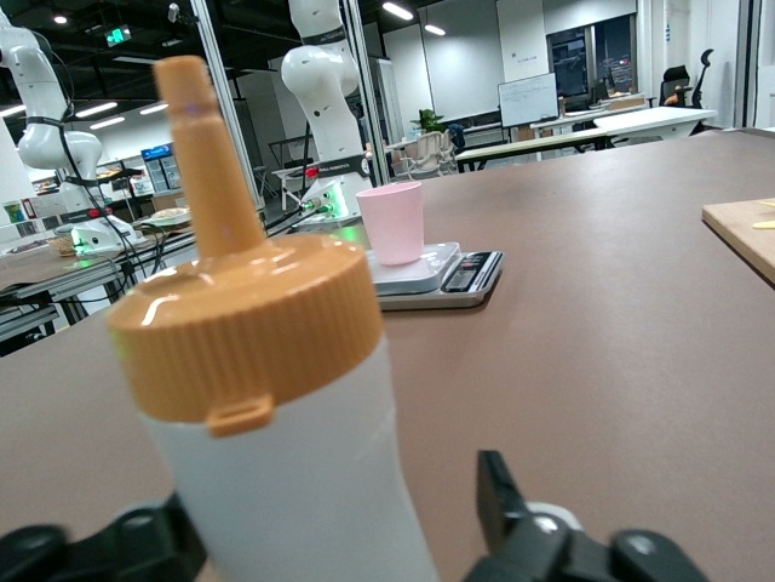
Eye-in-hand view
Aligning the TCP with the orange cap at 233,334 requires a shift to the left.
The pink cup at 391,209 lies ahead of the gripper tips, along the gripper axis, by 35.8 cm.
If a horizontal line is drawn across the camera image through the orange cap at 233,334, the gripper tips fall below it.
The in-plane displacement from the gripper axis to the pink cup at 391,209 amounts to 1.5 cm right and 10.9 cm up.
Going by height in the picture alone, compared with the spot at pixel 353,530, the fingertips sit higher.
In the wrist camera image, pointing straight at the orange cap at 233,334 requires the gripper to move up.
